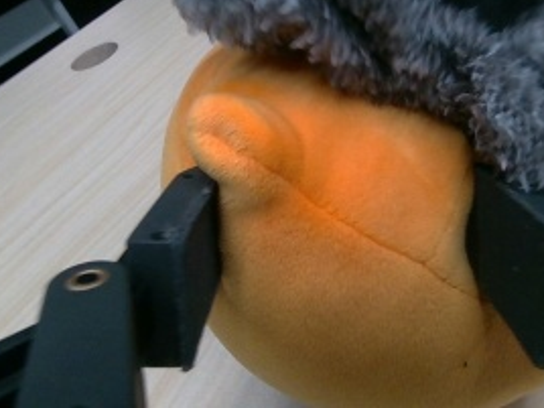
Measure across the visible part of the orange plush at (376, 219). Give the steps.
Physical span: about 5.3 cm
Edge pixels: (222, 283), (472, 181)
Span in pixels = sqrt((472 - 222)^2 + (283 - 181)^2) = 270 px
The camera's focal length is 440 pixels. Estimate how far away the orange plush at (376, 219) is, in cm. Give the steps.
Distance = focal length * physical span / span in pixels = 440 * 5.3 / 270 = 8.6 cm
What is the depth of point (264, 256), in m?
0.08
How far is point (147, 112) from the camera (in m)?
0.33
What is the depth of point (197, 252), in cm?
7.5
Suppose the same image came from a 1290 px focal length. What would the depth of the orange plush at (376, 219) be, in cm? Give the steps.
Distance = focal length * physical span / span in pixels = 1290 * 5.3 / 270 = 25.3 cm
